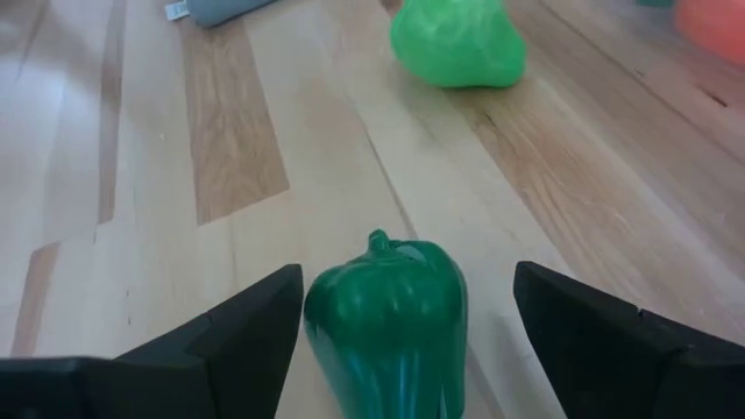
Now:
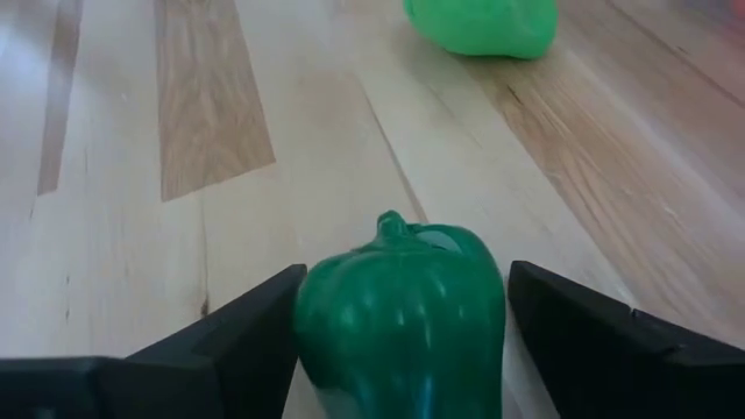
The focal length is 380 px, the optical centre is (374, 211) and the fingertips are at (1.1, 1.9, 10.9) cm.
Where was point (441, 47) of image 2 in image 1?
[426, 81]
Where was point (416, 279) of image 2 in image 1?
[392, 283]
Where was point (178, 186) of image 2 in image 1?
[210, 212]
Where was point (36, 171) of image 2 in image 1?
[96, 204]
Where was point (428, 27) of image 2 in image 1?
[413, 65]
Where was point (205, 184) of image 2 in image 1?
[232, 210]
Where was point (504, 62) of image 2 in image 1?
[483, 91]
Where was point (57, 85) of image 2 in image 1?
[107, 129]
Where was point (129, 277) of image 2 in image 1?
[175, 291]
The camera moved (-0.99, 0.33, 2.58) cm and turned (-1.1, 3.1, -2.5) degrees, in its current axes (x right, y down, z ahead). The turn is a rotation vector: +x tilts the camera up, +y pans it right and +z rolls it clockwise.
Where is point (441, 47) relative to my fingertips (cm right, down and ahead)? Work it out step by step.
Same point in image 1: (426, 81)
Lens distortion: small
With the camera's turn undone = (426, 81) rotated by (1.1, -3.1, 2.5) degrees = (411, 76)
Shift in x = 411 - 441 = -30 px
Pixels from centre = 411 - 374 = 37 px
Depth = (focal length * move right - pixels from centre * move ahead) / shift = (380 * (-0.99) - 37 * 2.58) / (-30) = (-376.2 - 95.46) / (-30) = -471.66 / (-30) = 15.7 cm
Right of the camera = (x - centre x) * depth / focal length = (441 - 374) * 15.7 / 380 = 2.8 cm
Down from the camera = (y - centre y) * depth / focal length = (47 - 211) * 15.7 / 380 = -6.8 cm
From the fingertips = (right, down, depth) - fingertips = (2.8, -6.8, 15.7) - (1.1, 1.9, 10.9) = (1.7, -8.7, 4.8) cm
Would the fingertips close on that exact spot? no
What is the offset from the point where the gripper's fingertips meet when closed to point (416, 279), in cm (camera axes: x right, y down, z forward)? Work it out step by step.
Same point in image 1: (392, 283)
Lens distortion: small
With the camera's turn undone = (392, 283) rotated by (1.1, -3.1, 2.5) degrees = (368, 276)
Shift in x = 368 - 416 = -48 px
Pixels from centre = 368 - 374 = -6 px
Depth = (focal length * move right - pixels from centre * move ahead) / shift = (380 * (-0.99) - (-6) * 2.58) / (-48) = (-376.2 - (-15.48)) / (-48) = -360.72 / (-48) = 7.5 cm
Right of the camera = (x - centre x) * depth / focal length = (416 - 374) * 7.5 / 380 = 0.8 cm
Down from the camera = (y - centre y) * depth / focal length = (279 - 211) * 7.5 / 380 = 1.3 cm
From the fingertips = (right, down, depth) - fingertips = (0.8, 1.3, 7.5) - (1.1, 1.9, 10.9) = (-0.3, -0.6, -3.4) cm
Would the fingertips close on that exact spot? maybe
